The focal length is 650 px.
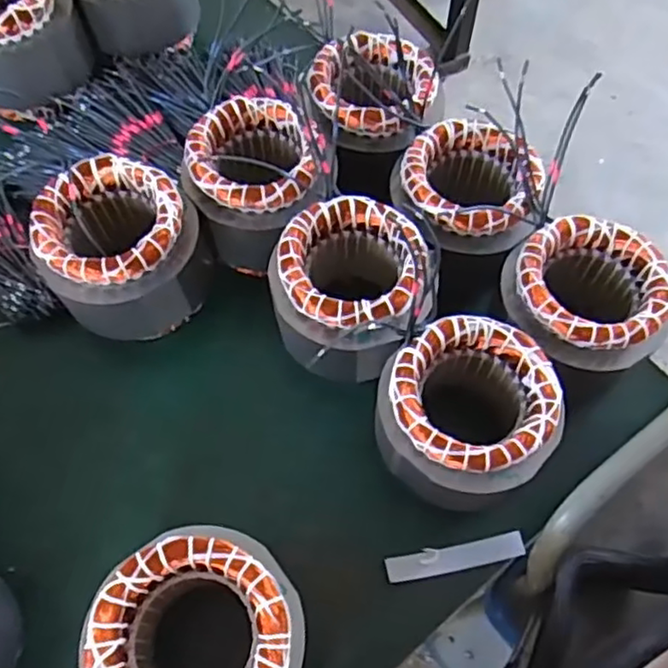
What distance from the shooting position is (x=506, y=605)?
65.5cm

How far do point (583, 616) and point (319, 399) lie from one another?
1.178 ft

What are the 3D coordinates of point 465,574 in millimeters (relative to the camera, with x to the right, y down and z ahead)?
(115, 210, 567)

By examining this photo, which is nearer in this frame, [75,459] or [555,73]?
[75,459]

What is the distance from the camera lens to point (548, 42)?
2093 millimetres

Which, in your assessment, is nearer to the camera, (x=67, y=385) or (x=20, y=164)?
(x=67, y=385)

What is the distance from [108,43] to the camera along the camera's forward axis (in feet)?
2.692

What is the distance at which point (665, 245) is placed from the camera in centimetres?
174.3

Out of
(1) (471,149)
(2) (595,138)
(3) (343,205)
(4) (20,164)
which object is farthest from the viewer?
(2) (595,138)

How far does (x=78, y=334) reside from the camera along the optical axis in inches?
27.06

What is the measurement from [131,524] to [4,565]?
0.370 feet

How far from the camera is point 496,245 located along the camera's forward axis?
24.52 inches

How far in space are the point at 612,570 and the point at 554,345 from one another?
0.262 metres

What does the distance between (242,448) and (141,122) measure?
0.400m

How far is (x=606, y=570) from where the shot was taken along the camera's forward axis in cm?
66.7

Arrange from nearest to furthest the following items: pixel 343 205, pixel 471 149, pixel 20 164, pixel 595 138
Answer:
pixel 343 205 < pixel 471 149 < pixel 20 164 < pixel 595 138

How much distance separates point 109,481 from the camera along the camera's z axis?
2.017 feet

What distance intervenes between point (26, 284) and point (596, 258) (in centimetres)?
56.0

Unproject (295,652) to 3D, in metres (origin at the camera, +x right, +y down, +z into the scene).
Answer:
(-0.026, 0.221, 0.451)

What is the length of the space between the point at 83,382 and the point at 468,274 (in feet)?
1.396

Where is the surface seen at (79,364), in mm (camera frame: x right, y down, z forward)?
(-262, 31, 670)

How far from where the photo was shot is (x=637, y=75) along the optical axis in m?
1.946

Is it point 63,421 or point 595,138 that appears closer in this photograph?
point 63,421
